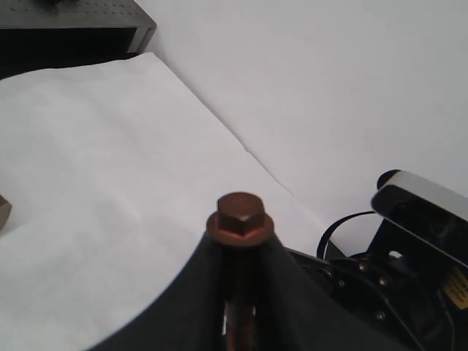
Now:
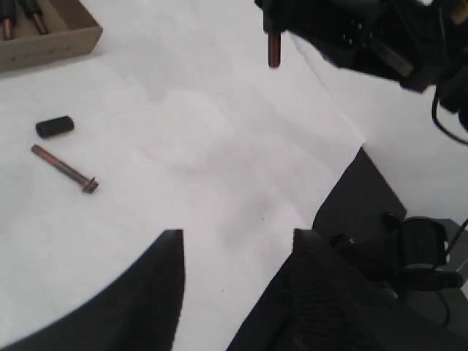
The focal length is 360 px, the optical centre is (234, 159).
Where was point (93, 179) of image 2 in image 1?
out of view
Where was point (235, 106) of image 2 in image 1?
[183, 241]
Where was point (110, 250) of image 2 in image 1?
out of view
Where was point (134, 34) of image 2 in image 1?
[56, 191]
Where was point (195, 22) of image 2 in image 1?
[130, 155]
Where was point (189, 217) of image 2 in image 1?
out of view
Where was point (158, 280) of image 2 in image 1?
on the gripper
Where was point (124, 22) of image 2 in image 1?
[44, 180]
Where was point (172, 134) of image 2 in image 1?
[109, 304]
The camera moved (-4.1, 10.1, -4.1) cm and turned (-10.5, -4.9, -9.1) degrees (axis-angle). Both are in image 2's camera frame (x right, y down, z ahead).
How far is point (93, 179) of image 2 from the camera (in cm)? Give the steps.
In image 1: out of view, so can't triangulate
Depth ≈ 38.3 cm
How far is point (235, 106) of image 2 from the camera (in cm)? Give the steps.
In image 1: (183, 241)
Lens distortion: small
Corrected for the turn = (183, 241) rotated by (10.5, 4.9, 9.1) degrees = (208, 167)
Parallax in y = 167 - 106 = 61 px
Pixels from centre = 167 - 159 = 8 px
Depth = (focal length * move down - pixels from centre * move ahead) / parallax = (360 * 10.1 - 8 * (-4.1)) / 61 = (3636 - (-32.8)) / 61 = 3668.8 / 61 = 60.1 cm
